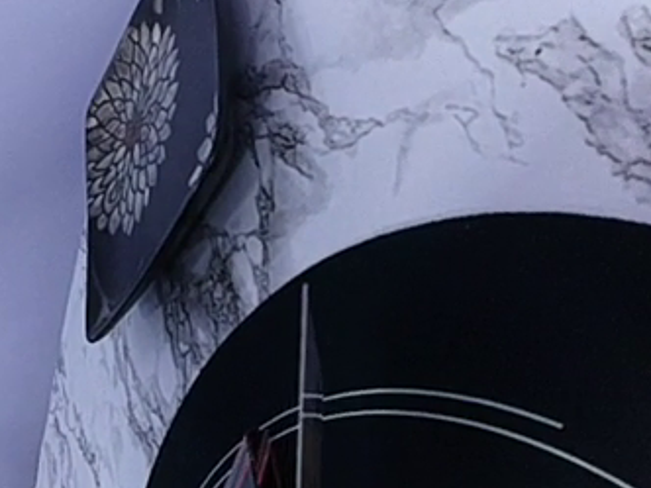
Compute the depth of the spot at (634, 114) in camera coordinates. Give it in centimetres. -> From the lens, the spot at (634, 114) is about 13.8 cm away.
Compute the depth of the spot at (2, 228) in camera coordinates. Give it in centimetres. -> From the lens, the spot at (2, 228) is about 56.1 cm away.
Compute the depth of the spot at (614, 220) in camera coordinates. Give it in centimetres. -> From the lens, the spot at (614, 220) is about 13.7 cm away.
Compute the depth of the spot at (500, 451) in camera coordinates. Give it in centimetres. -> From the lens, the spot at (500, 451) is about 15.2 cm away.
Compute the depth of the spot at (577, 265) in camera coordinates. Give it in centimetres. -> From the lens, the spot at (577, 265) is about 14.3 cm away.
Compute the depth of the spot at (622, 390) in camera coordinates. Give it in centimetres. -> From the lens, the spot at (622, 390) is about 12.8 cm away.
